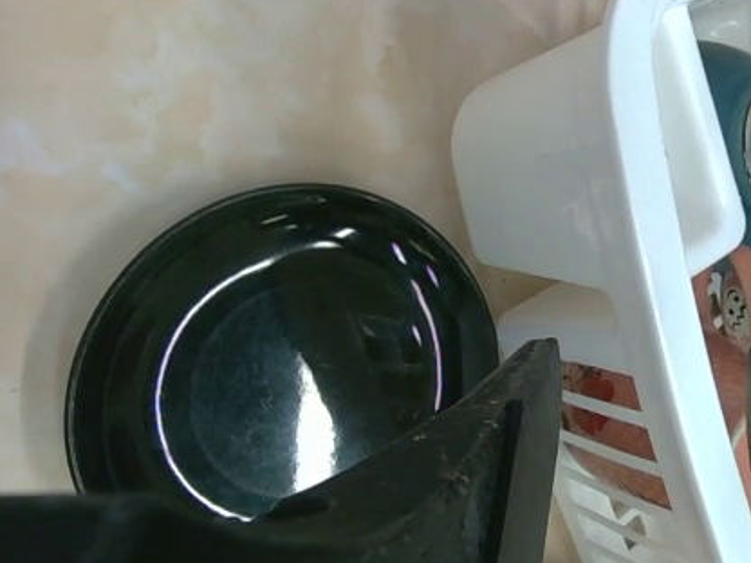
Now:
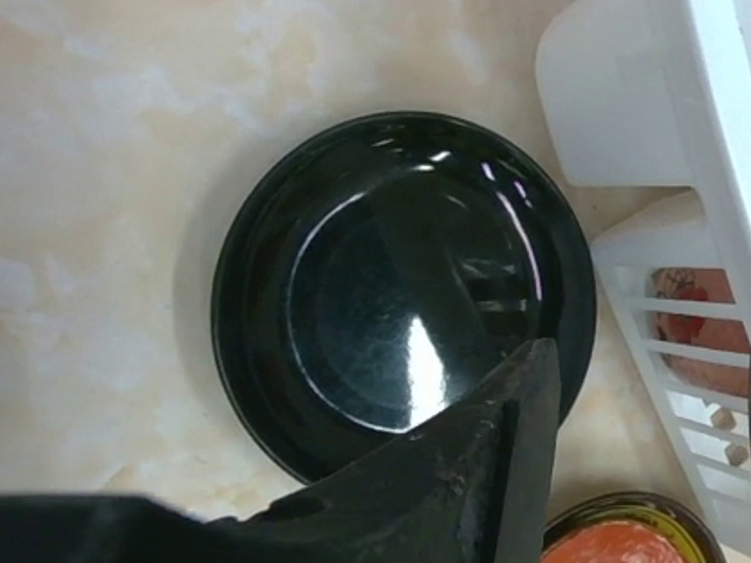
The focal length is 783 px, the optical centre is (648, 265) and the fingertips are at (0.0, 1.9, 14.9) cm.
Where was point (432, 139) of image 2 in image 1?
[335, 216]
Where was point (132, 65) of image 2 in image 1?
out of view
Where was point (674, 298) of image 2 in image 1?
[579, 391]
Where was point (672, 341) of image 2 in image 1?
[575, 432]
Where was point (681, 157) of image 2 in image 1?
[595, 258]
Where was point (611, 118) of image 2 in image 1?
[526, 206]
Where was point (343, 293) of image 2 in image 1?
[224, 373]
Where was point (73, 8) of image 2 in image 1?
out of view
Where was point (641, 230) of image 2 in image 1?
[552, 317]
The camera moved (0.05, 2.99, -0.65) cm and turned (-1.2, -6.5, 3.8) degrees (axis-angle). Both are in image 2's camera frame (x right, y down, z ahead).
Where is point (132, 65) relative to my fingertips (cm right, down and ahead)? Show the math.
In image 1: out of view, so can't triangulate
Estimated depth ≈ 25.5 cm
Right of the camera ≈ -17.0 cm
Down from the camera ≈ -6.6 cm
Offset = (right, down, depth) - fingertips = (-17.0, -6.6, 25.5) - (0.0, 1.9, 14.9) = (-17.0, -8.5, 10.6) cm
If I closed now, would that point be between the fingertips? no
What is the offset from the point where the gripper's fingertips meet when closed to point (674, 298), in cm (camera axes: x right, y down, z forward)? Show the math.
In image 1: (579, 391)
Lens distortion: small
Corrected for the turn = (579, 391) rotated by (1.2, 6.5, -3.8) degrees = (676, 375)
Disparity in y = 375 - 298 = 77 px
Pixels from centre = 375 - 265 = 110 px
Depth = (focal length · move down - pixels from centre · move ahead) / disparity = (783 · 2.99 - 110 · (-0.65)) / 77 = (2341.17 - (-71.5)) / 77 = 2412.67 / 77 = 31.3 cm
Right of the camera = (x - centre x) · depth / focal length = (674 - 648) · 31.3 / 783 = 1.0 cm
Down from the camera = (y - centre y) · depth / focal length = (298 - 265) · 31.3 / 783 = 1.3 cm
Offset = (right, down, depth) - fingertips = (1.0, 1.3, 31.3) - (0.0, 1.9, 14.9) = (1.0, -0.6, 16.4) cm
If I closed now, would that point be between the fingertips? no
